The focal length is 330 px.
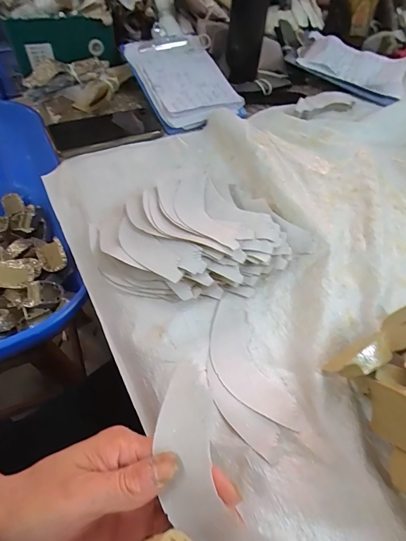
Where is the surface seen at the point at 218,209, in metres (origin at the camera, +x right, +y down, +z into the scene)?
(0.017, -0.070, 0.374)

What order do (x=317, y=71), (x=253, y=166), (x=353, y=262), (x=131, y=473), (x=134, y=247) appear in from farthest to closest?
(x=317, y=71) → (x=253, y=166) → (x=353, y=262) → (x=134, y=247) → (x=131, y=473)

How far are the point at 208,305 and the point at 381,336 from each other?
0.518 ft

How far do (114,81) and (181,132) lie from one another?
178mm

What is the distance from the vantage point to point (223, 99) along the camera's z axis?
55.8cm

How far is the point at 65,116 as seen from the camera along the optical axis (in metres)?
0.549

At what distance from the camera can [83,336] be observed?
1.055m

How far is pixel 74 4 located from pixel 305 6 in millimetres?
500

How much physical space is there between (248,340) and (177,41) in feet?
2.037

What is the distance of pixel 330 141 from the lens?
19.49 inches

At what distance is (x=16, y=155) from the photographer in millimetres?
728

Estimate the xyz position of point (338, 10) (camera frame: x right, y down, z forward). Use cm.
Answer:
(30.0, -57.5, 72.5)

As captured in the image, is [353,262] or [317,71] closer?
[353,262]

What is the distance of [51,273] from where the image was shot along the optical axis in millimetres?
546

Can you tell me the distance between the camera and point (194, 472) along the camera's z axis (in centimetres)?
16.9

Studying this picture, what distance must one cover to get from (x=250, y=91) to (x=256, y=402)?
55.7 centimetres

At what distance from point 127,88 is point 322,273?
0.502 metres

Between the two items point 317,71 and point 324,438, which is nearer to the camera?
point 324,438

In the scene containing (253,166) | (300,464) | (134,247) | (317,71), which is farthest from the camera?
(317,71)

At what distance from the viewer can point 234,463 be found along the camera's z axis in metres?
0.253

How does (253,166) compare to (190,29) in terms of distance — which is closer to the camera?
(253,166)

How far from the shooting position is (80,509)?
0.526 ft

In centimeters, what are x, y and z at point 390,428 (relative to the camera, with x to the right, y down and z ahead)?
(14.1, 11.9, 24.8)
